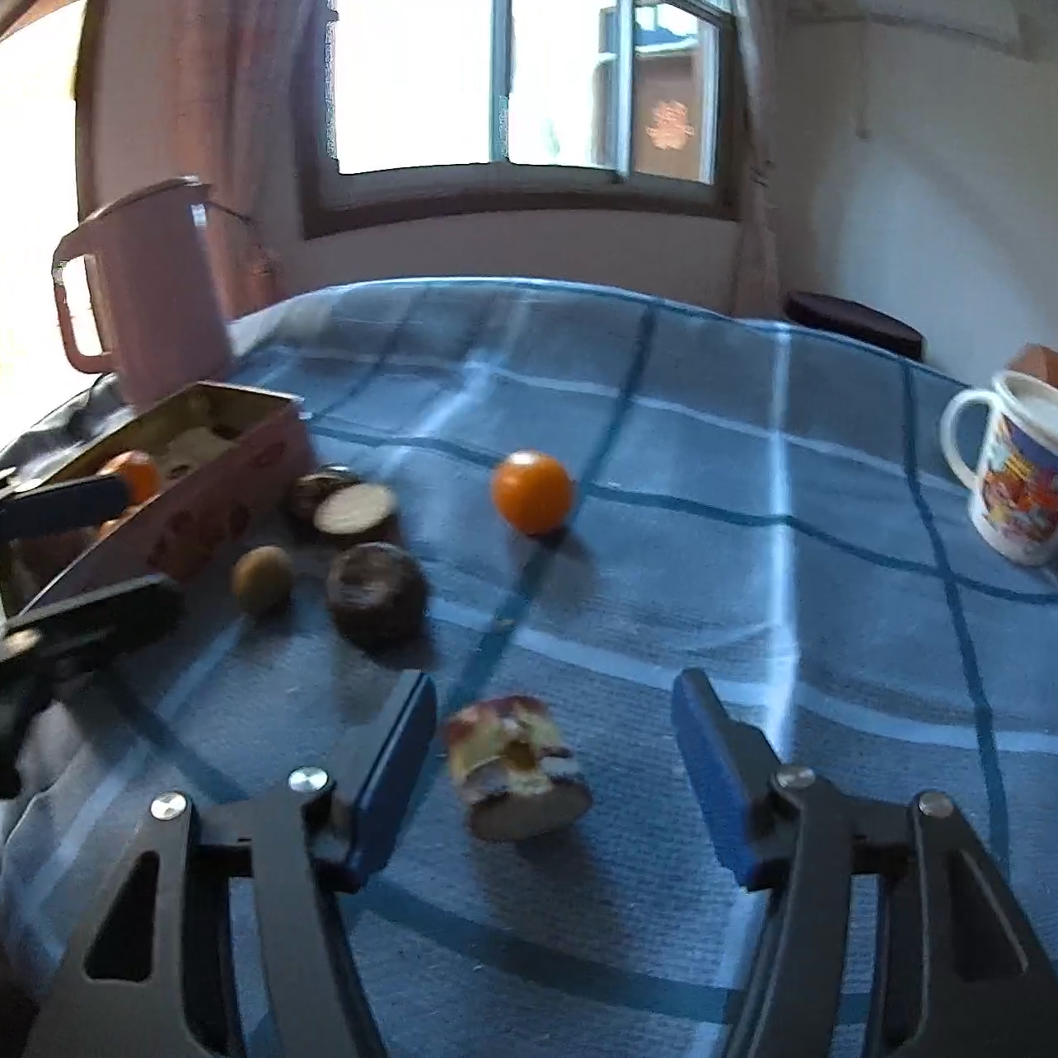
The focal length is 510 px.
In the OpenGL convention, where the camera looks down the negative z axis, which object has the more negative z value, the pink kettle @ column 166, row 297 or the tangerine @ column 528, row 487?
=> The pink kettle
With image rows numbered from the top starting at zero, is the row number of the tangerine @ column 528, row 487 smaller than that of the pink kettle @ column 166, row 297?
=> No
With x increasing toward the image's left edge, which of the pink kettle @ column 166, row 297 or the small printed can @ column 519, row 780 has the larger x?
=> The pink kettle
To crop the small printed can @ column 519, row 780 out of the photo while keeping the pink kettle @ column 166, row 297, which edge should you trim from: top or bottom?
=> Bottom
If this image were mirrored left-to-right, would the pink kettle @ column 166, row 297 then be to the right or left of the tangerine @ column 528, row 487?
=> Right
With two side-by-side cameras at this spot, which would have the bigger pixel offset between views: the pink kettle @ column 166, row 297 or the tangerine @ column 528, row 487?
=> The tangerine
